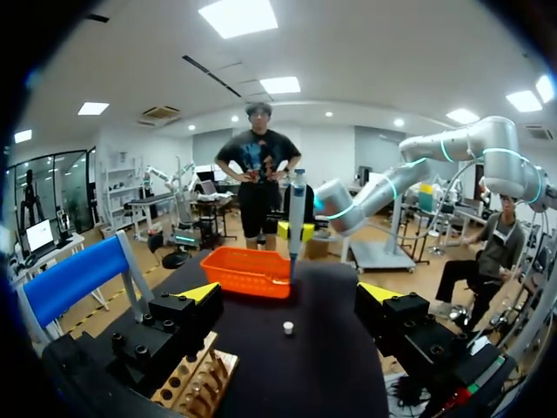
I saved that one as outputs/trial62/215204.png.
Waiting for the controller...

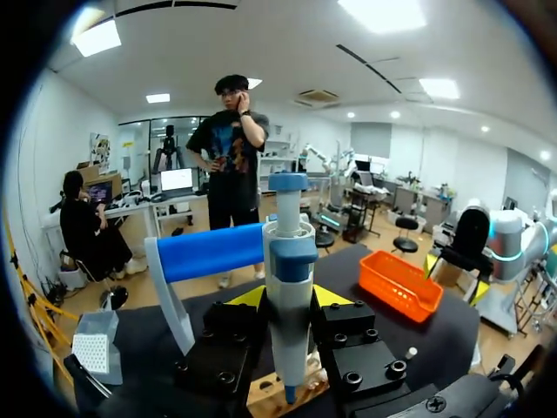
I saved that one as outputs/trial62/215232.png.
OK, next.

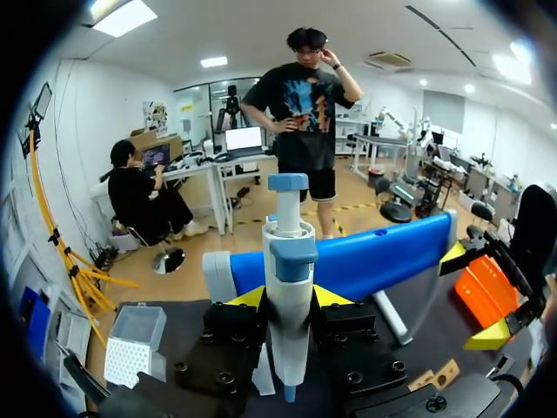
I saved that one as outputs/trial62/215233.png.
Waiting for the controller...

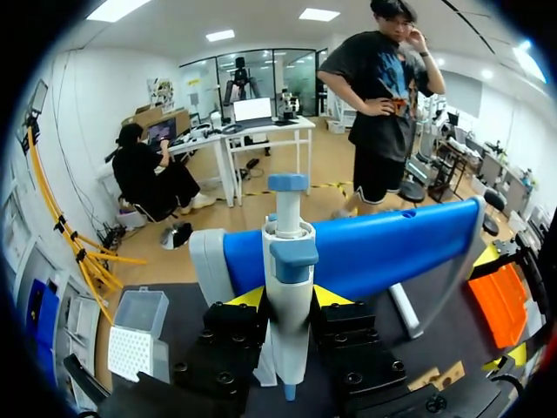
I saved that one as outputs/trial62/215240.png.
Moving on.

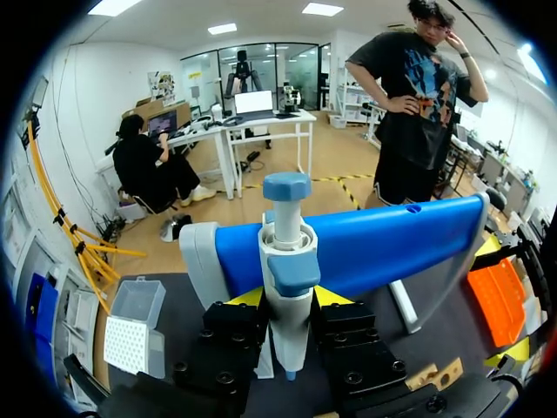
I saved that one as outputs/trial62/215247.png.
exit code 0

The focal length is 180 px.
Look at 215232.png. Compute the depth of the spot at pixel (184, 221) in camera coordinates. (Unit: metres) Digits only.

2.84

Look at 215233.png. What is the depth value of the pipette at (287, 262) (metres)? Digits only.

0.07

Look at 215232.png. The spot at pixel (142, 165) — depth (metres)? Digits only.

4.04

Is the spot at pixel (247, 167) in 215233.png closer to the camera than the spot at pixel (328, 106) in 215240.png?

yes

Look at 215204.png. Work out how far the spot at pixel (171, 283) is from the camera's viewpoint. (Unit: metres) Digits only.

0.53

